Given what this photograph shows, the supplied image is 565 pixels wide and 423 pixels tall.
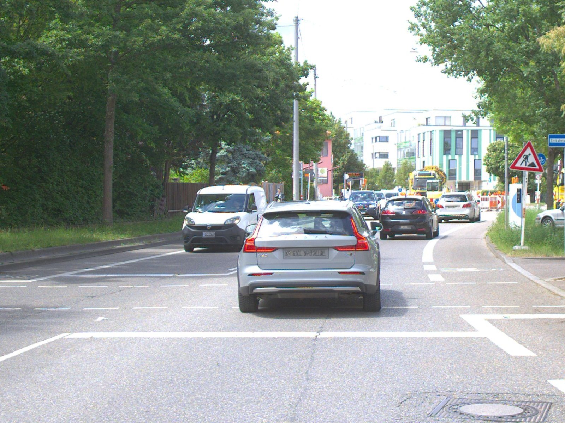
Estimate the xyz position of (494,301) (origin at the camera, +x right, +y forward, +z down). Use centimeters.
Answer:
(306, 1741, 129)

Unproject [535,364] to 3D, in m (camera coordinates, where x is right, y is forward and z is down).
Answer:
(2.27, 10.85, 1.37)

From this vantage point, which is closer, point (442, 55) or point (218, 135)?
point (442, 55)

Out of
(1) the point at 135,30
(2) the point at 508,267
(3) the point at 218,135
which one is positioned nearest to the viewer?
(2) the point at 508,267

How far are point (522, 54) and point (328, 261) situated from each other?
48.7ft

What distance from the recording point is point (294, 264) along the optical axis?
14.8 m

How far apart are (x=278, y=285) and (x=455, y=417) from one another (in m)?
6.43

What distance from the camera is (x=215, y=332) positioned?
13.8 meters

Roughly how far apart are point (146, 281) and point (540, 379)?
12.7 metres

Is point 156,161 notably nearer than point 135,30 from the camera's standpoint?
No

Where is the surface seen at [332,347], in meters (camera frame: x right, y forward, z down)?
(0.51, 12.17, 1.36)

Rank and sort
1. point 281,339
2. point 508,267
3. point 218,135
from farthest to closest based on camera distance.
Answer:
1. point 218,135
2. point 508,267
3. point 281,339

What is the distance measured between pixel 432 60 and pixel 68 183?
670 inches

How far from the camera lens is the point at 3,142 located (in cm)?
4139

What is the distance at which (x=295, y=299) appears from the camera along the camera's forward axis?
49.4 ft

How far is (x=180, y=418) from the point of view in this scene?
841 cm

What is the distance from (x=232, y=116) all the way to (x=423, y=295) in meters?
32.3

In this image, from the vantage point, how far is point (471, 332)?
1341 centimetres

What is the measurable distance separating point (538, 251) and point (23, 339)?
652 inches

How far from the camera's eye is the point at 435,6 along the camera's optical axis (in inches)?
1273

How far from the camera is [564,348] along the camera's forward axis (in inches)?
477

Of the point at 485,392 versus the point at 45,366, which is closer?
the point at 485,392

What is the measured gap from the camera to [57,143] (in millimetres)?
42356
